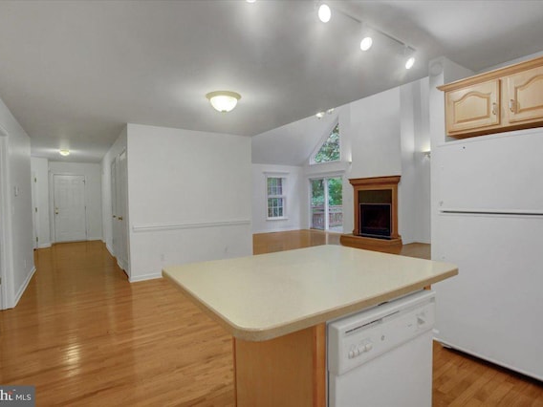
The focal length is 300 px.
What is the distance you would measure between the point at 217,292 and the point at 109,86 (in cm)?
283

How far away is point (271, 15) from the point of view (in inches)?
74.9

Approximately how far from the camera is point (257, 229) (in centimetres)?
1024

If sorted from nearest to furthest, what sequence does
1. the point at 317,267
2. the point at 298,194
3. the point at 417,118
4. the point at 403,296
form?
1. the point at 403,296
2. the point at 317,267
3. the point at 417,118
4. the point at 298,194

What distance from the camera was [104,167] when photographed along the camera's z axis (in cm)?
783

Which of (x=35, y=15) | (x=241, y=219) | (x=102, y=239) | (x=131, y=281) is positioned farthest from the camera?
(x=102, y=239)

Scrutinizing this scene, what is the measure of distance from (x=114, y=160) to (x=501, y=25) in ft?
20.1

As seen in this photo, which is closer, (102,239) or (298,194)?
(102,239)

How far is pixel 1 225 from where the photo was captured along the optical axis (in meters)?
3.42

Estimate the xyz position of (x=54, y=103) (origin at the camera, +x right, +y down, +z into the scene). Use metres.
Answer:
(-2.58, -1.18, 3.58)

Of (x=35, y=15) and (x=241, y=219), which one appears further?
(x=241, y=219)

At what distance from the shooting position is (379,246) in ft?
22.9

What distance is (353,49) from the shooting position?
7.75ft

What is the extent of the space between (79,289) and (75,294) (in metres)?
0.22

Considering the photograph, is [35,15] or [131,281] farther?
[131,281]

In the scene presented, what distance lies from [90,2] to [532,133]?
2.84m

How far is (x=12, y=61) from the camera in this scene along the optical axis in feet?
8.16

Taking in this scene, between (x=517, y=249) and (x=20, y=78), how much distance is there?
4366 millimetres

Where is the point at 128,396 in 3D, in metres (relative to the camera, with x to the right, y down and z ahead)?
(-0.91, 1.23, 1.92)

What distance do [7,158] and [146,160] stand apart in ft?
5.28

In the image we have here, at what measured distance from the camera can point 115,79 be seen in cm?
288

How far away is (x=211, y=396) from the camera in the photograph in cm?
190

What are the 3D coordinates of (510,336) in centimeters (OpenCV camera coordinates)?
(164, 92, 204)
